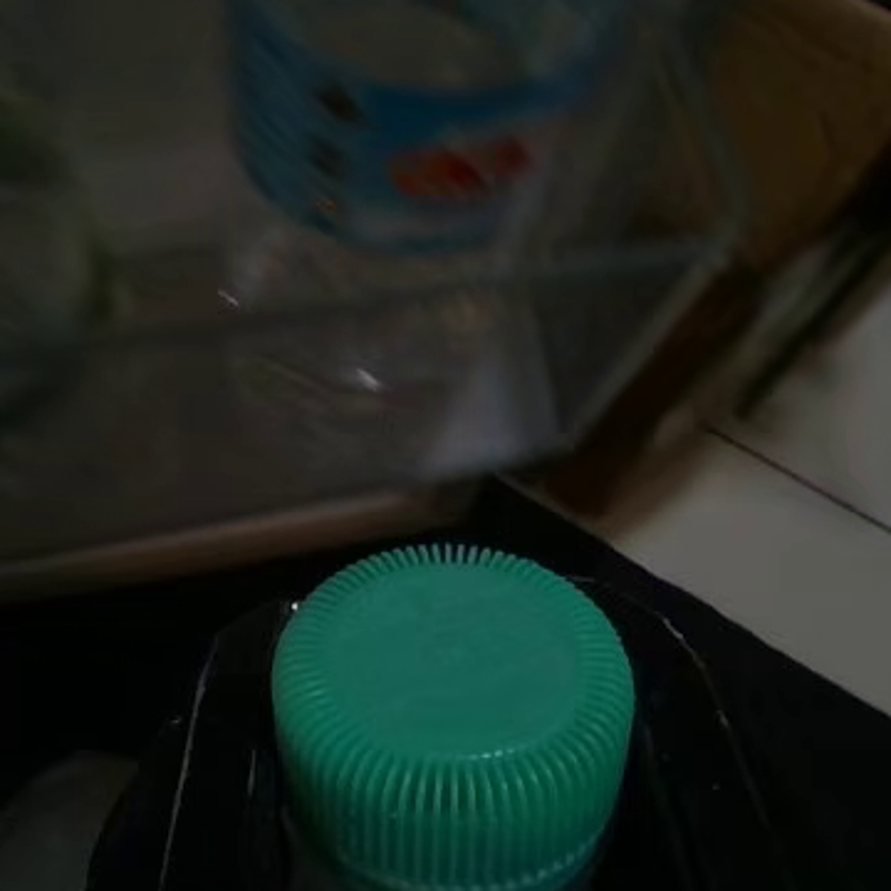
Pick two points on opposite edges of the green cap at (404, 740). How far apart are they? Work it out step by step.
Physical size ≈ 2.5 cm
Opposite edges: (278, 740), (629, 740)
Size in the image = 629 − 278 = 351 px
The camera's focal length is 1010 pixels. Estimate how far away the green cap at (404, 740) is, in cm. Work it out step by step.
Distance = focal length × physical size / size in the image = 1010 × 2.5 / 351 = 7.2 cm
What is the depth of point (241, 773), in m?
0.074
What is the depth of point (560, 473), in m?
0.333
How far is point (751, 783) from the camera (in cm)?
6.8
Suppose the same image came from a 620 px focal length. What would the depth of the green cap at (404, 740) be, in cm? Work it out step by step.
Distance = focal length × physical size / size in the image = 620 × 2.5 / 351 = 4.4 cm
